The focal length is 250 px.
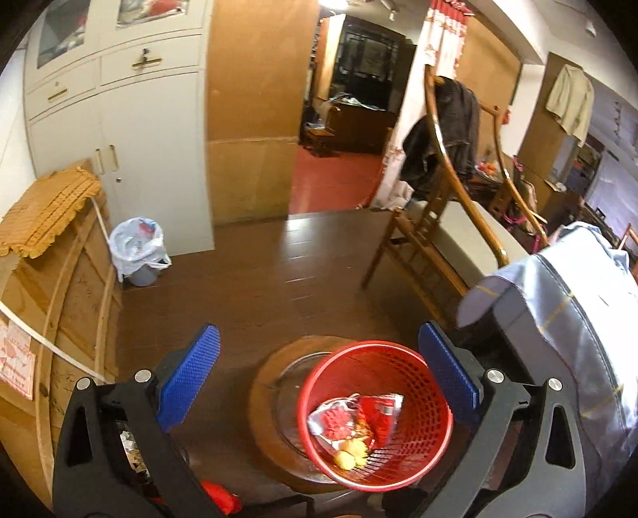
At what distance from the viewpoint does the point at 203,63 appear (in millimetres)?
566

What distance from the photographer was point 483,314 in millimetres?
303

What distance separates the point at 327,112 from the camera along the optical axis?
9.522 ft

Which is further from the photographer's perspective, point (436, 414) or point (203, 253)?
point (203, 253)

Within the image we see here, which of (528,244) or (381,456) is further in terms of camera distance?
(528,244)

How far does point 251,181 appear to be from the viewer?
1.380m

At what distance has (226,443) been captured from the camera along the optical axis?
0.562 metres

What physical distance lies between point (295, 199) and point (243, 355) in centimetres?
137.3

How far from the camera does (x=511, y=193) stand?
0.813 metres

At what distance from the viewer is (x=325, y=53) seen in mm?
2621

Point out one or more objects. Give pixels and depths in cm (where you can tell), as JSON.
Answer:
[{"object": "round wooden stool", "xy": [267, 399], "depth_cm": 38.6}, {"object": "red mesh basket", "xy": [375, 414]}]

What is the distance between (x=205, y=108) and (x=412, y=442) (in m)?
1.159

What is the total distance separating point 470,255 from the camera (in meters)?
0.646

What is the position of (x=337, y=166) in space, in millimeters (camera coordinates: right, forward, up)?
(196, 2580, 974)

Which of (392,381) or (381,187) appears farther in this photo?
(381,187)

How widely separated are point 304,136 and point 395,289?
2633 millimetres

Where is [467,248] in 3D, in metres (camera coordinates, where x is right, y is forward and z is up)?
(0.463, 0.668, 0.022)

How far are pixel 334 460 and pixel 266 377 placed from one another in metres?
0.207
